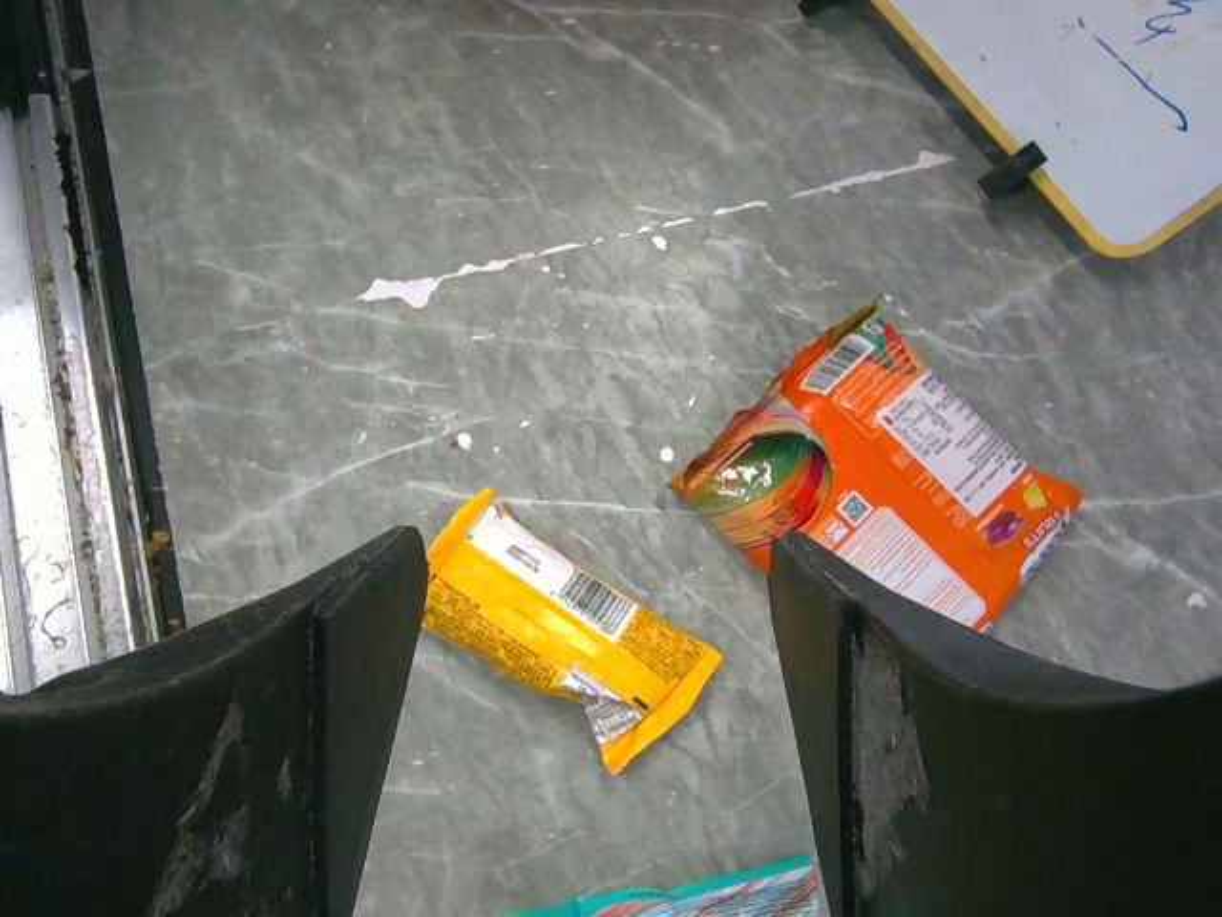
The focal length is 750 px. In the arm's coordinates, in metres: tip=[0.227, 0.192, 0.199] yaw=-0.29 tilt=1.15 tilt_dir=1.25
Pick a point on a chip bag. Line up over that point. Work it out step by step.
Chip bag: at (860, 453)
Going straight down, the gripper lands at: (585, 601)
Gap right in the image: about 0.118 m
Gap up in the image: about 0.063 m
Image right, in the arm's axes = (cos(yaw), sin(yaw)) = (cos(-0.29), sin(-0.29)) = (0.958, -0.286)
Image up, in the arm's axes = (-sin(yaw), cos(yaw)) = (0.286, 0.958)
Move = gap right * image right + gap up * image up = 0.118 * (0.958, -0.286) + 0.063 * (0.286, 0.958) = (0.131, 0.027) m
Goal = tip + move = (0.227, 0.192) + (0.131, 0.027) = (0.358, 0.219) m
Length of the move = sqrt(0.131^2 + 0.027^2) = 0.134 m
Lined up before the move (within 0.02 m)? 0.134 >= 0.02, so no
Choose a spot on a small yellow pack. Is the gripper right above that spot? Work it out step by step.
Small yellow pack: at (510, 600)
Going straight down, the gripper lands at: (585, 601)
Gap right in the image: about -0.031 m
Gap up in the image: about 0.000 m
Image right, in the arm's axes = (cos(yaw), sin(yaw)) = (cos(-0.29), sin(-0.29)) = (0.958, -0.286)
Image up, in the arm's axes = (-sin(yaw), cos(yaw)) = (0.286, 0.958)
Move = gap right * image right + gap up * image up = -0.031 * (0.958, -0.286) + 0.000 * (0.286, 0.958) = (-0.030, 0.009) m
Goal = tip + move = (0.227, 0.192) + (-0.030, 0.009) = (0.197, 0.201) m
Length of the move = sqrt((-0.030)^2 + 0.009^2) = 0.031 m
Lined up (within 0.02 m)? 0.031 >= 0.02, so no
